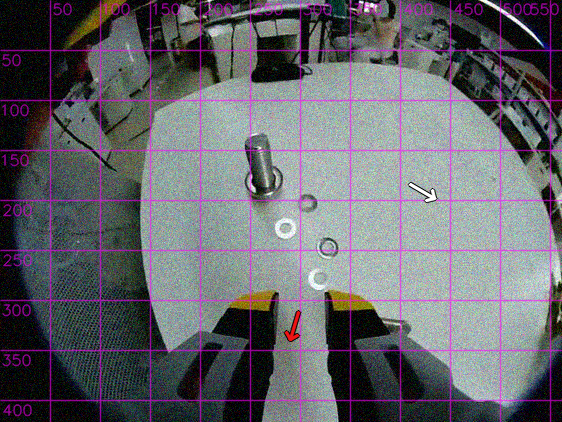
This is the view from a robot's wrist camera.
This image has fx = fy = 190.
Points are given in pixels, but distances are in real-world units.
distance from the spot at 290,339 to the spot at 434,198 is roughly 0.23 metres
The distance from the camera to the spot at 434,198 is 0.19 metres.
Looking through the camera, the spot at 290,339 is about 0.12 metres away.
